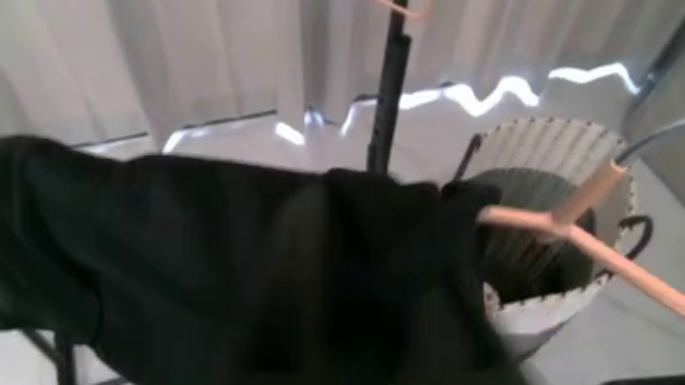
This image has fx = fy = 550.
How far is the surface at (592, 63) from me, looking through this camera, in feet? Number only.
6.3

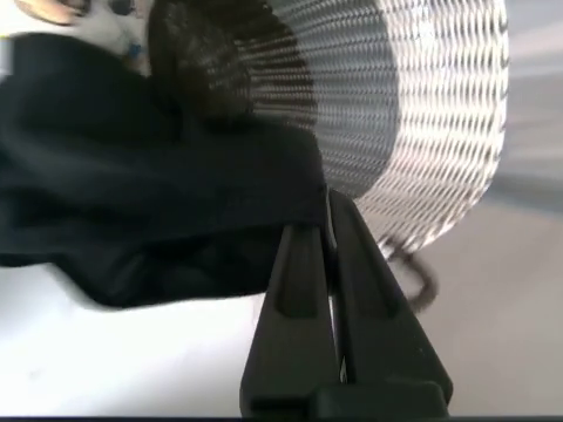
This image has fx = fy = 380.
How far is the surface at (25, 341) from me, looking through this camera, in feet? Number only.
1.8

